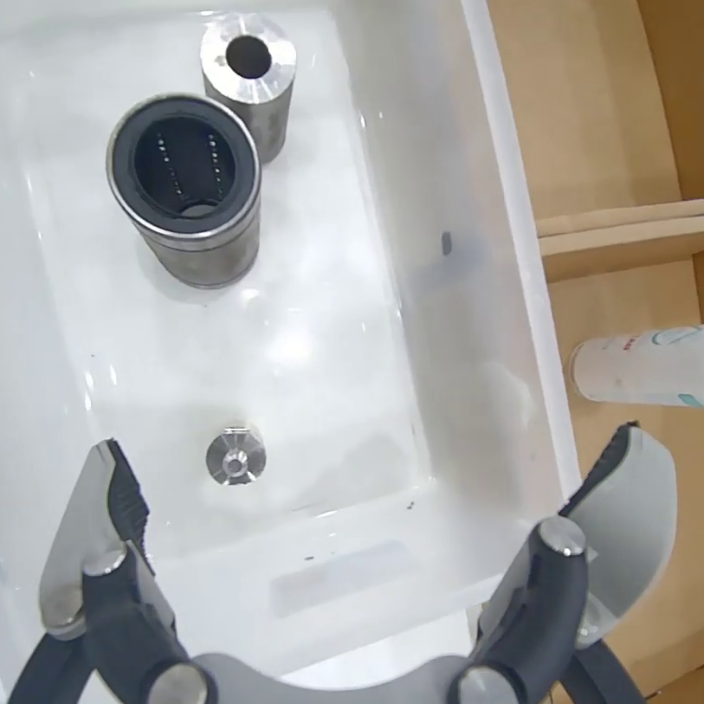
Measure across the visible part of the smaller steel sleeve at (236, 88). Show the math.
Physical size ≈ 3.5 cm
Edge pixels: (204, 88), (293, 88)
Size in pixels = 293 − 204 = 89 px
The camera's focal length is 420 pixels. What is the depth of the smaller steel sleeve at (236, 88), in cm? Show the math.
Depth = focal length × physical size / size in pixels = 420 × 3.5 / 89 = 16.5 cm
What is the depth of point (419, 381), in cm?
23.2
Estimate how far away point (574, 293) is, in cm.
25.2
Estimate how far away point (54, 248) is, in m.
0.191
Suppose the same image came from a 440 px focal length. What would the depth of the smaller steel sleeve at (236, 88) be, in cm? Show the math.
Depth = focal length × physical size / size in pixels = 440 × 3.5 / 89 = 17.3 cm
